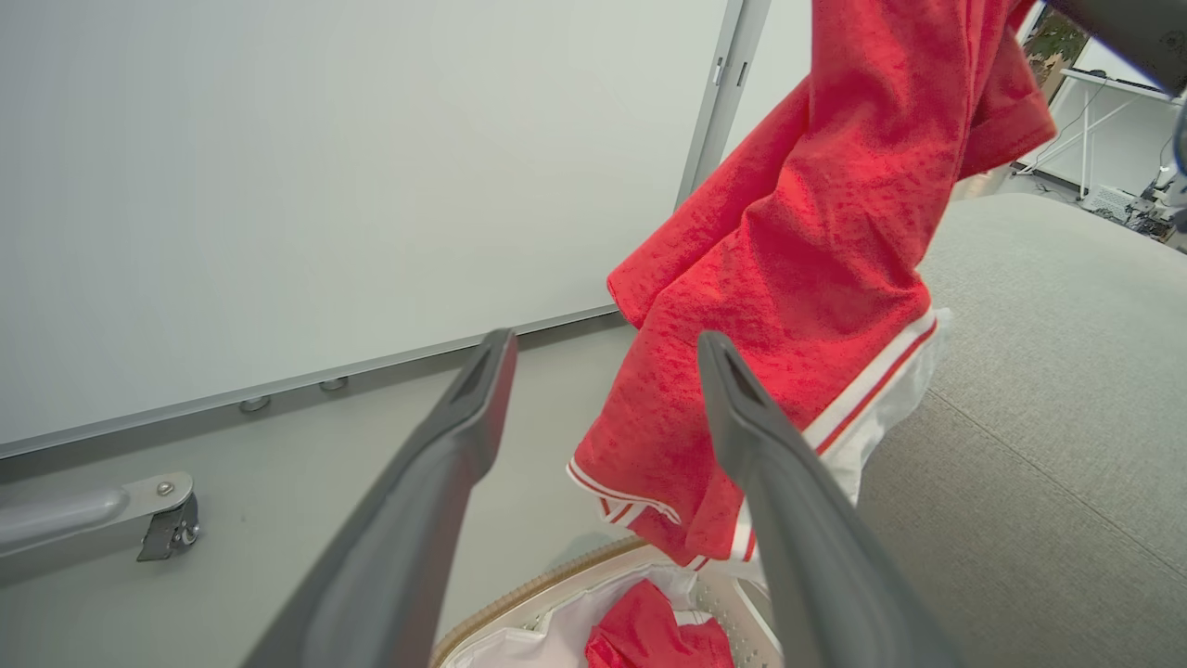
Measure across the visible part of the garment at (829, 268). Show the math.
Actual size: about 12.3 cm
Edges: (701, 186), (942, 341)
Size in the image = sqrt((942 - 701)^2 + (341 - 186)^2) = 287 px
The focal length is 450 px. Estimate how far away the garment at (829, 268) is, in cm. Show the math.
Depth = focal length * actual size / size in the image = 450 * 12.3 / 287 = 19.3 cm
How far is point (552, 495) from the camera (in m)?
0.60
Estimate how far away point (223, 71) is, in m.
0.38
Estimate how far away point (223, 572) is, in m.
0.46
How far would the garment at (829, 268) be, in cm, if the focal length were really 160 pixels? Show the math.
Depth = focal length * actual size / size in the image = 160 * 12.3 / 287 = 6.9 cm
